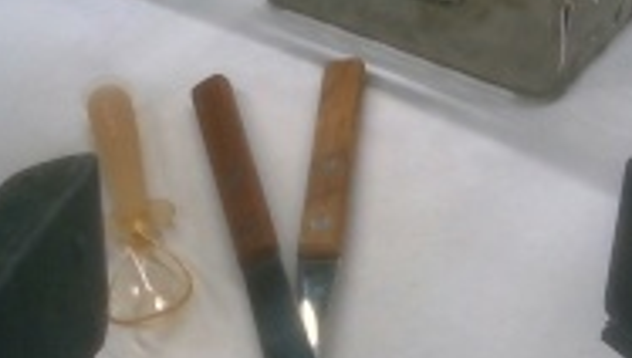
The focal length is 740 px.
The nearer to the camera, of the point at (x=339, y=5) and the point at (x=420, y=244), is the point at (x=420, y=244).
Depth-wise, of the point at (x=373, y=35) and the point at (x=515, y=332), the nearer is the point at (x=515, y=332).
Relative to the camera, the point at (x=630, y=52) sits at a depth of 27 cm.
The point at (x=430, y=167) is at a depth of 25 cm.
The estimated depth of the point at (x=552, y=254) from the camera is 22 cm.
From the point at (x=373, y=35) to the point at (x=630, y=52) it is 10 cm.
